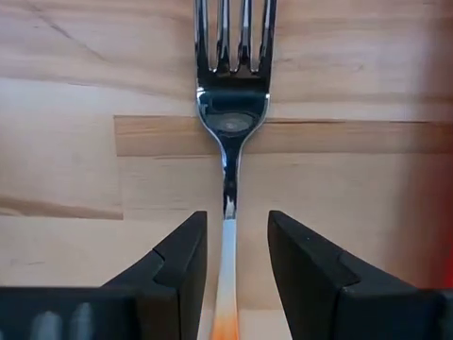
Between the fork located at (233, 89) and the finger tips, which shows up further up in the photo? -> The fork located at (233, 89).
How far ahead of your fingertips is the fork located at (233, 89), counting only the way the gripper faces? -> 14 mm.
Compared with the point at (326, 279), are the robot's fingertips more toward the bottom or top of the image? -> Top.
